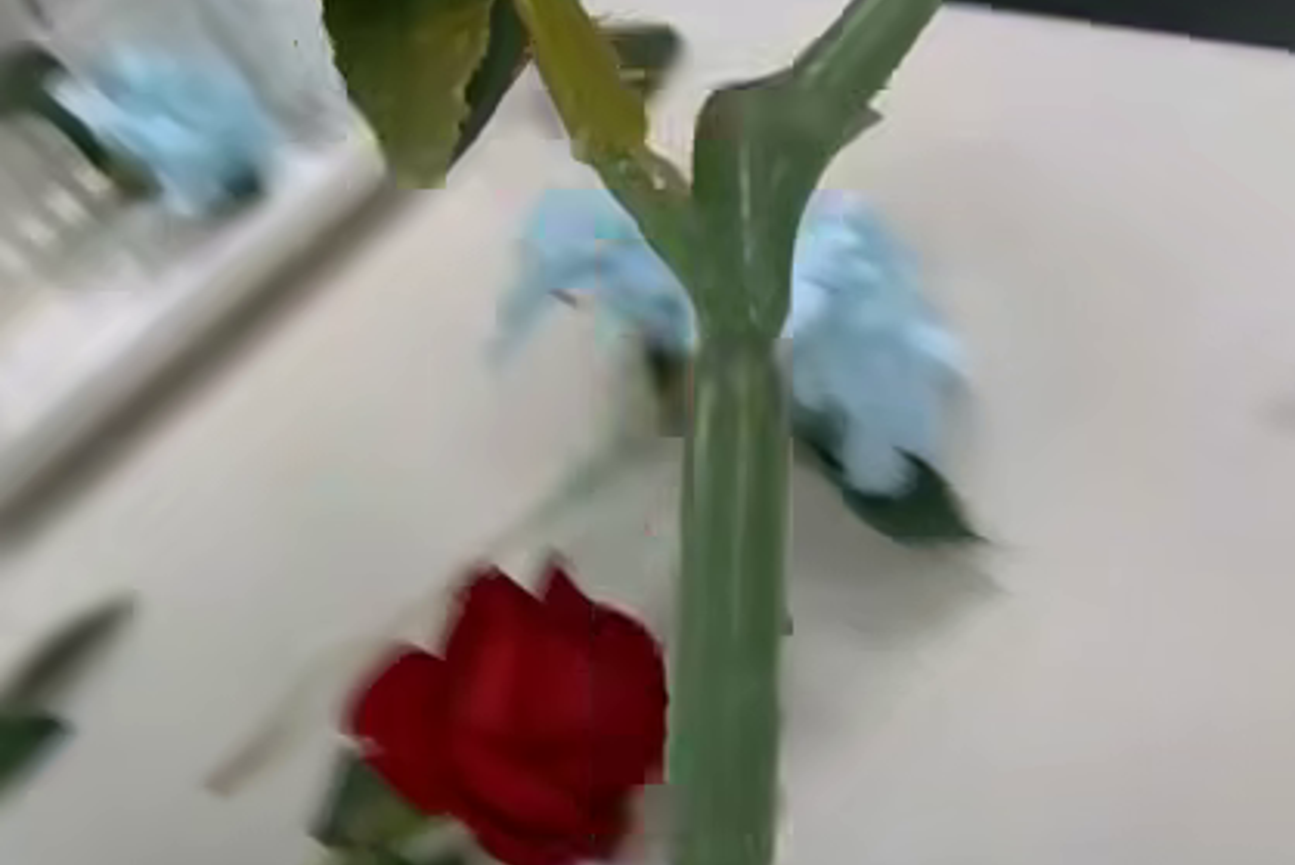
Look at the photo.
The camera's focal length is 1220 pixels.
camera frame: the location of the red flower at (543, 733) relative to the blue flower at (865, 345), as left/right, up/down, forward/back distances? [inches] Answer: left 3.6, then down 4.4, then back 1.9
Is the red flower at (543, 733) wider than 5in across? Answer yes or no. Answer: No
